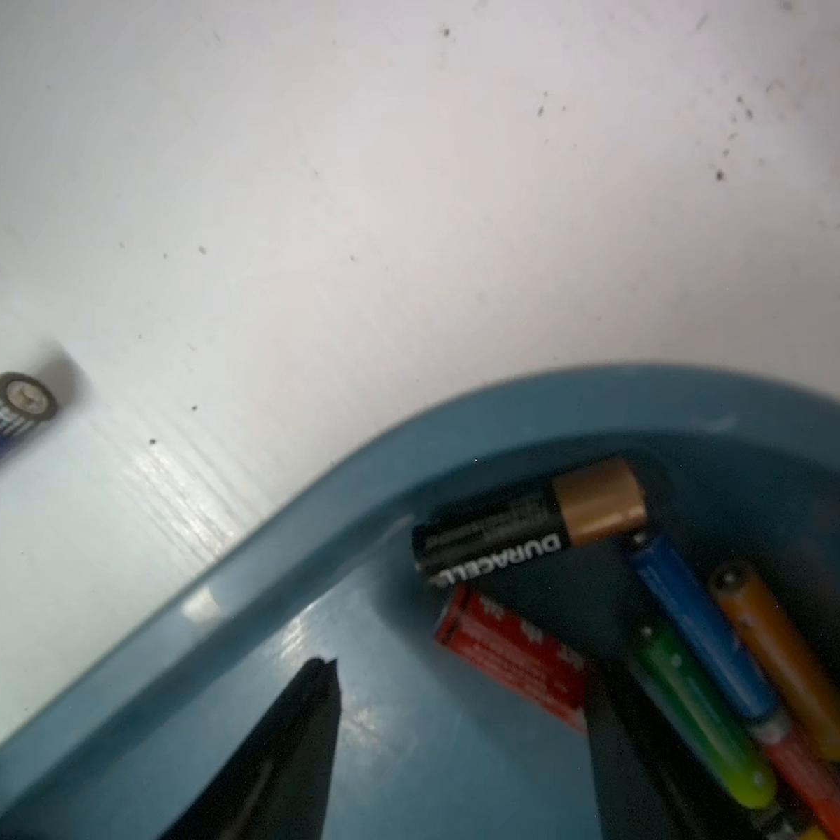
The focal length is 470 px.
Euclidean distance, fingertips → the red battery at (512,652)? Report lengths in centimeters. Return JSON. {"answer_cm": 1.5}
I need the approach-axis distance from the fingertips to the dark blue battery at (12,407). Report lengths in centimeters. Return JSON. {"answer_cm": 3.2}
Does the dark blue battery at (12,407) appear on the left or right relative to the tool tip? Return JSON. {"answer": "left"}
